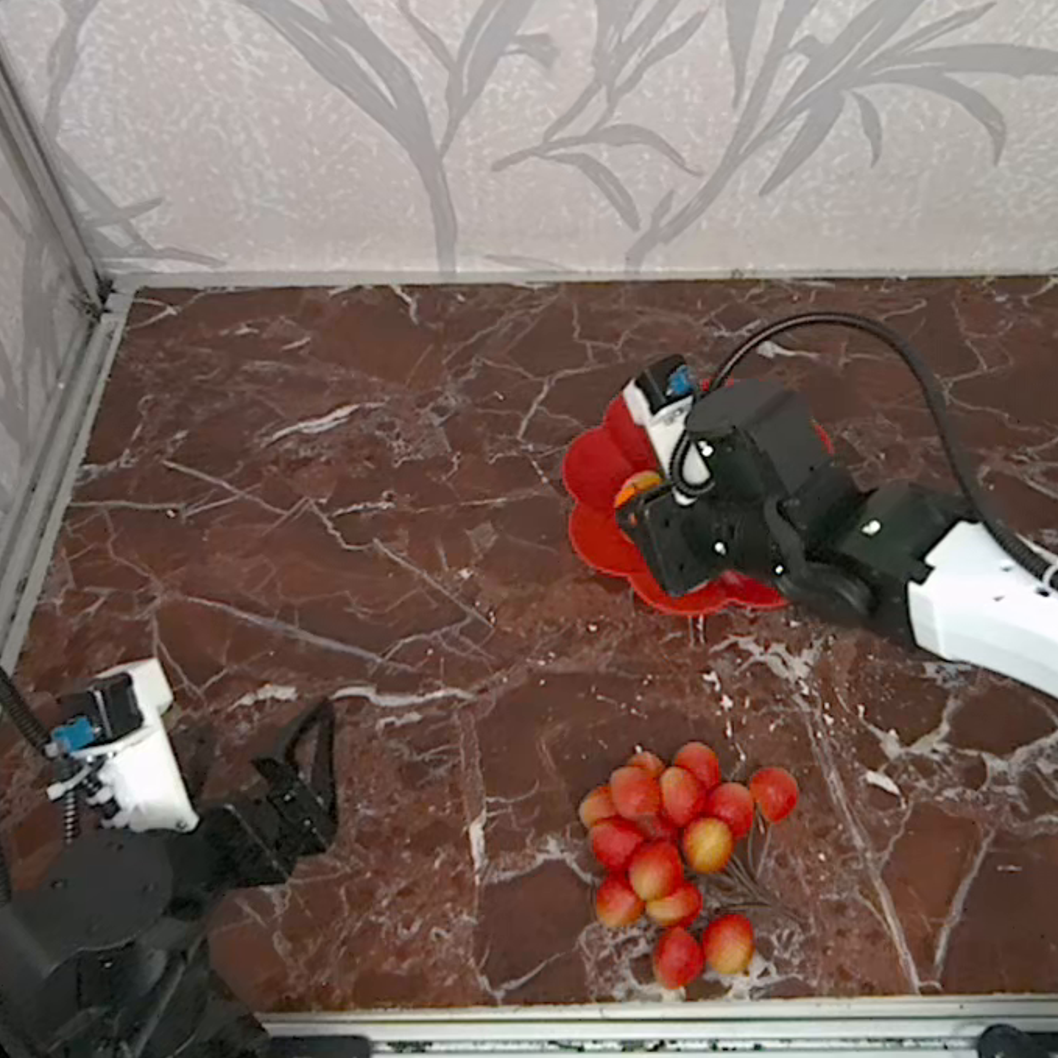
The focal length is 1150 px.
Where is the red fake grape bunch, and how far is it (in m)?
(659, 825), 0.831 m
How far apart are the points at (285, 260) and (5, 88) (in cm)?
32.4
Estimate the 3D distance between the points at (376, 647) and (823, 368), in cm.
52.2
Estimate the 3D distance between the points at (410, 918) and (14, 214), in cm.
76.8
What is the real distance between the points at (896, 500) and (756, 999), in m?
0.410
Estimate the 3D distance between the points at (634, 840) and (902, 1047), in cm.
22.7
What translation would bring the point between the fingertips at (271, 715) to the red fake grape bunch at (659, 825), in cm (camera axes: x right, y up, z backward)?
24.9, -11.3, -11.6
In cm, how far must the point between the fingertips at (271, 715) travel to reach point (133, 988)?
20.1
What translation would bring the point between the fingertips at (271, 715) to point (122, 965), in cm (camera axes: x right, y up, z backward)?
-0.9, -5.0, 20.6
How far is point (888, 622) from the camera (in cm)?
60.5
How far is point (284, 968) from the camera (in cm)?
81.0
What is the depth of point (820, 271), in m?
1.238
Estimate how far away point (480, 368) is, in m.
1.166
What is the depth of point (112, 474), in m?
1.084
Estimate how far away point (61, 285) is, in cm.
123.1
